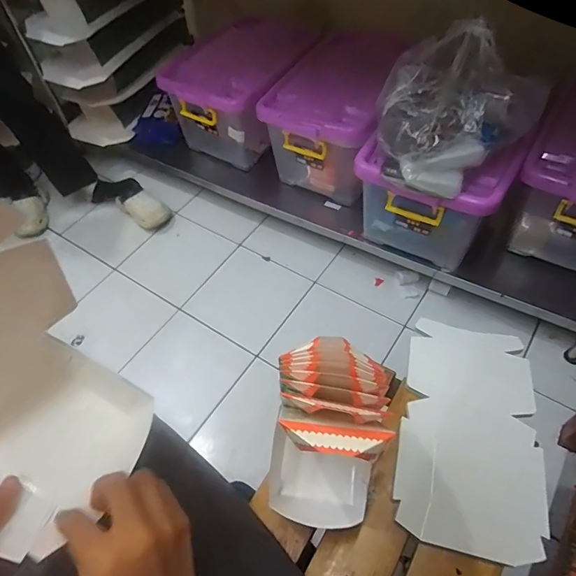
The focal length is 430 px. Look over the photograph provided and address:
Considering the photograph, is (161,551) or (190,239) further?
(190,239)

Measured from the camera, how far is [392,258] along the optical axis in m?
1.24

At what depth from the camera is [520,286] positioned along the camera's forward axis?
115.9cm

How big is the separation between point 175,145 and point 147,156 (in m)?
0.13

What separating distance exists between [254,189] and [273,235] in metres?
0.18

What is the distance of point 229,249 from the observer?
1396 millimetres

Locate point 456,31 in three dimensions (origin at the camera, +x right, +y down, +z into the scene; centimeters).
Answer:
(32.5, -49.5, 82.3)

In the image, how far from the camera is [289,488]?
49.9cm

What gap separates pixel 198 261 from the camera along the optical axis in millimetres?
1374

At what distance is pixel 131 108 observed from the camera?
1524mm

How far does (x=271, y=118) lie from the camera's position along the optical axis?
3.837ft

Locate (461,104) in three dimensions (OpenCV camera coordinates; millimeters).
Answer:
(339, -360, 837)

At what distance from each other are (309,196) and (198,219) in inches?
15.81

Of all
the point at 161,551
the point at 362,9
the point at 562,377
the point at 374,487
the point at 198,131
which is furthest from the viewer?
the point at 198,131

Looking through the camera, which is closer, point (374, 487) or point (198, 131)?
point (374, 487)

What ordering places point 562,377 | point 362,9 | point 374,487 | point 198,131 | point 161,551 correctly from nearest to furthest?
point 161,551 → point 374,487 → point 562,377 → point 362,9 → point 198,131

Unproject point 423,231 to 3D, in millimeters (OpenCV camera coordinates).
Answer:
(336, -139, 1055)

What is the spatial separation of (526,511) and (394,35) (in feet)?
4.08

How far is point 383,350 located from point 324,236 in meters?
0.41

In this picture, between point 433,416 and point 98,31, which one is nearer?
point 433,416

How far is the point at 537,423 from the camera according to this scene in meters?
1.06

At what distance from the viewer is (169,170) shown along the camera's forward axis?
155.8cm

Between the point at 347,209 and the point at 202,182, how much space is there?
0.55 metres
